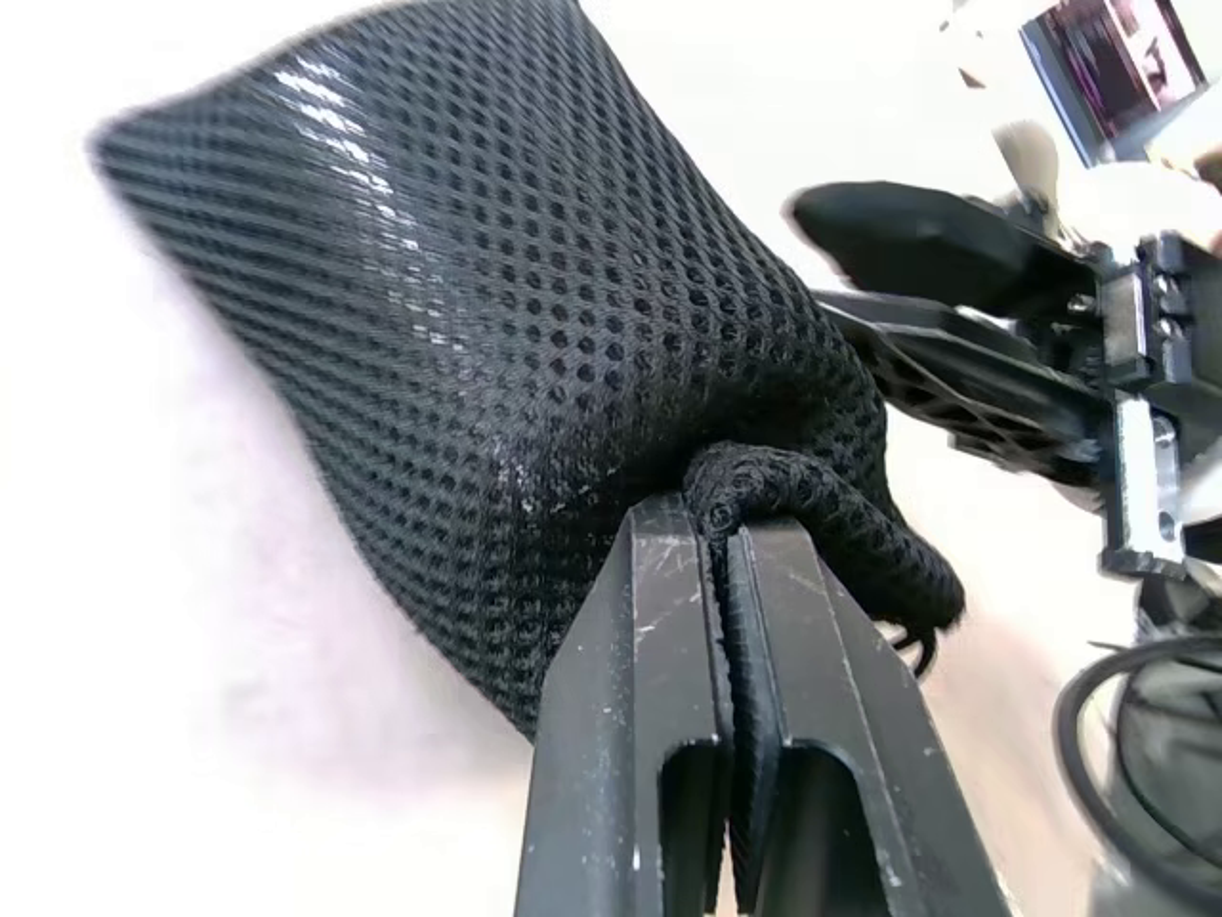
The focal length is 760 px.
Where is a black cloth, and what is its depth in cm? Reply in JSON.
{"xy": [506, 310], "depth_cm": 10.9}
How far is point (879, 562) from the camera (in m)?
0.104
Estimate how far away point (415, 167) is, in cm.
12.2
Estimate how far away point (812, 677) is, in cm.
6.2
